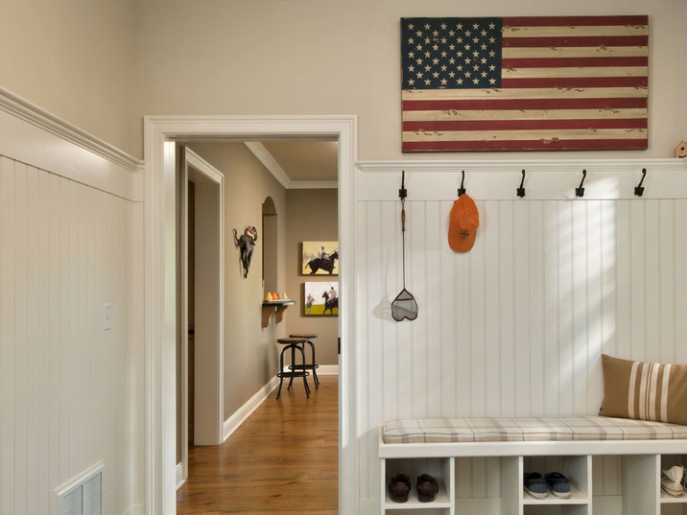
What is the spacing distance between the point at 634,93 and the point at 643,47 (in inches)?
9.5

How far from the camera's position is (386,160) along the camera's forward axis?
3093 mm

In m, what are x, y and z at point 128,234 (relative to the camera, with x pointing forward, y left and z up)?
(3.04, 1.06, 0.11)

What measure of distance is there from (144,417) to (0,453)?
109 cm

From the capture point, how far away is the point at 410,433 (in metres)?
2.73

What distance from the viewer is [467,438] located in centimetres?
271

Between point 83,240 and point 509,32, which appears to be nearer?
point 83,240

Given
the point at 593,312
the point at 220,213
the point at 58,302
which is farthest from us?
the point at 220,213

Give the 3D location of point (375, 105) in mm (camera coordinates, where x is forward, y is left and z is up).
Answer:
(3145, -171, 792)

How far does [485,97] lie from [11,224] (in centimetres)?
223

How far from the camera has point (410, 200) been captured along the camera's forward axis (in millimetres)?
3082

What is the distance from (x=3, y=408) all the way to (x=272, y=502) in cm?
181

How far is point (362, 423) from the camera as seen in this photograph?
9.95ft

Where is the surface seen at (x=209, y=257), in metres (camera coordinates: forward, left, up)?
(4.70, 1.03, 0.00)

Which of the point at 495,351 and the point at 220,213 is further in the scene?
the point at 220,213

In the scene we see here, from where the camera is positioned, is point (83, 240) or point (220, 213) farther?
point (220, 213)

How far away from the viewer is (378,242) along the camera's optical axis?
10.1 ft

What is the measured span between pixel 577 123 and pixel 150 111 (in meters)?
2.21

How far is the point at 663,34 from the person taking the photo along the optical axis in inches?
122

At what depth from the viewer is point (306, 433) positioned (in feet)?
16.5

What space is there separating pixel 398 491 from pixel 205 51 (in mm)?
2397

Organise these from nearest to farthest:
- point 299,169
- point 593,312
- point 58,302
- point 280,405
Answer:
point 58,302 < point 593,312 < point 280,405 < point 299,169

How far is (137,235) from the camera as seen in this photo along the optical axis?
310cm
